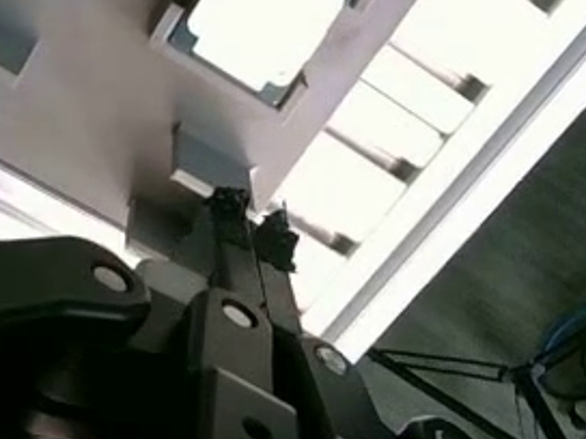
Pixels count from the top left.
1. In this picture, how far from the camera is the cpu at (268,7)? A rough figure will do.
0.30 metres
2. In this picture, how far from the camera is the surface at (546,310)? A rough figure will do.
1.47 metres
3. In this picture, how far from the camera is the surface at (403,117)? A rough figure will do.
0.35 metres
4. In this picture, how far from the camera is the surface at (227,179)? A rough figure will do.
0.32 metres
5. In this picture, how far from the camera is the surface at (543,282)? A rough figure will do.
1.44 metres
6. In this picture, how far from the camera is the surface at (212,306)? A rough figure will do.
0.12 metres
